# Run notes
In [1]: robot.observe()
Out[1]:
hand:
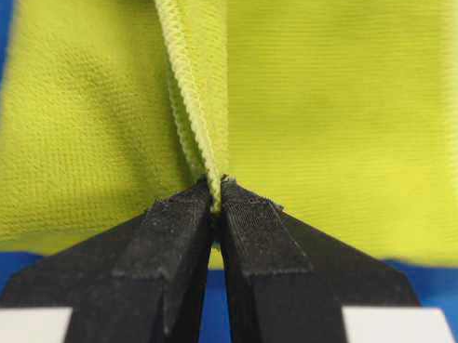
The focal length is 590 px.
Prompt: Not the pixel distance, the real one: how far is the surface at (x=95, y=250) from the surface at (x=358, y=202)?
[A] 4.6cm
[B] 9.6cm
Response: B

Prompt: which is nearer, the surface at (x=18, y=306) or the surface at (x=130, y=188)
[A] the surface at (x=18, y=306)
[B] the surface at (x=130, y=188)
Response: A

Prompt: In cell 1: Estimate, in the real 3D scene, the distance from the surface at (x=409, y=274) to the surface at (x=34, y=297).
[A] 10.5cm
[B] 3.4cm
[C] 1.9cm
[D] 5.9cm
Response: D

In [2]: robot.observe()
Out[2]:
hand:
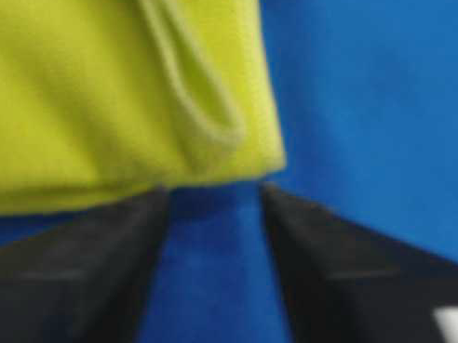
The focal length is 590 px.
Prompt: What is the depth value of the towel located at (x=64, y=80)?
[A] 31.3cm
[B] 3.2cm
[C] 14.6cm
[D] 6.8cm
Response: C

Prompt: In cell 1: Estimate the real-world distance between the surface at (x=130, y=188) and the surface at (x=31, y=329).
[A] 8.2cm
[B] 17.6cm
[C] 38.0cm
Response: A

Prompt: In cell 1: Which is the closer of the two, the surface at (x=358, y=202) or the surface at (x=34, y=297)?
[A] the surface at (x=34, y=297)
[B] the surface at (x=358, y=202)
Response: A

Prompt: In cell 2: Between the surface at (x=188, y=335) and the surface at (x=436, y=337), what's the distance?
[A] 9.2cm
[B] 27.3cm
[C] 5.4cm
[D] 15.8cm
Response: A

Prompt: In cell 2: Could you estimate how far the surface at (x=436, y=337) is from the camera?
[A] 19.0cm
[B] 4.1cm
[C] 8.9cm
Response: C

